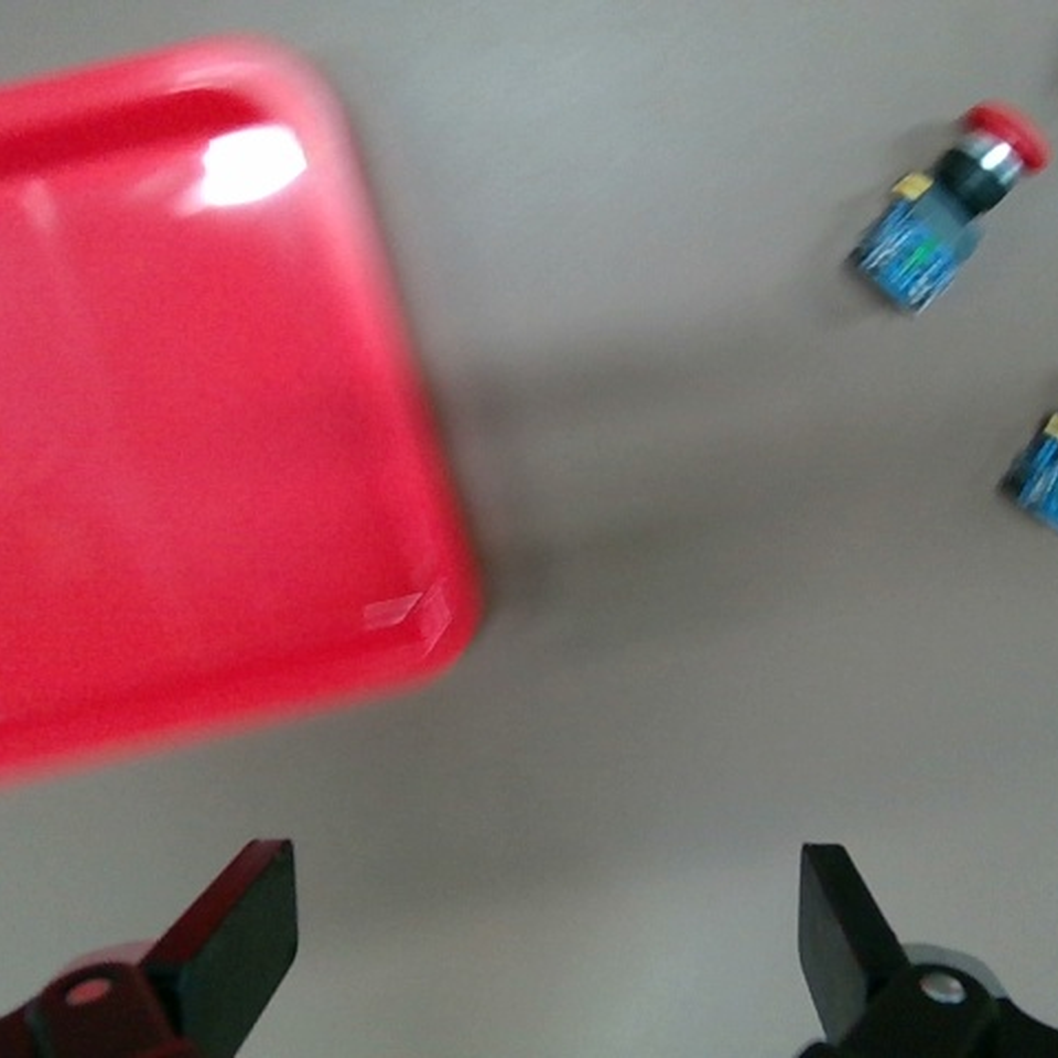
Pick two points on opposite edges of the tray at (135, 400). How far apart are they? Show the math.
Actual size ~ 27.6 cm
Edge pixels: (37, 80), (196, 733)
Apparent size = sqrt((196 - 37)**2 + (733 - 80)**2) = 672 px
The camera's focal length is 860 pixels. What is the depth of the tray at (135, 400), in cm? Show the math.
Depth = focal length * actual size / apparent size = 860 * 27.6 / 672 = 35.3 cm
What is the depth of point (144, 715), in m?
0.404
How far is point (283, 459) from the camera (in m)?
0.375
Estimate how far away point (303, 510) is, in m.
0.384
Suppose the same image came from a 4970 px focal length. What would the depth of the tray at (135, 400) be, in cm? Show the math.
Depth = focal length * actual size / apparent size = 4970 * 27.6 / 672 = 204.1 cm
